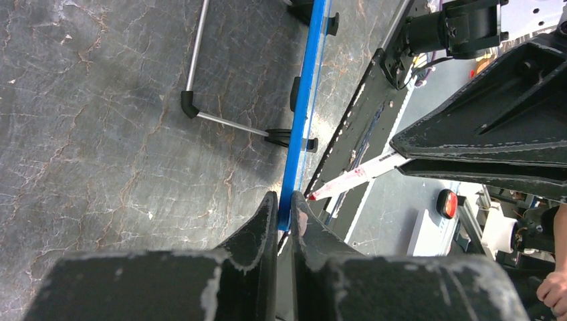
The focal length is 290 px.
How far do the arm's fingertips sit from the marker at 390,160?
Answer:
0.058 m
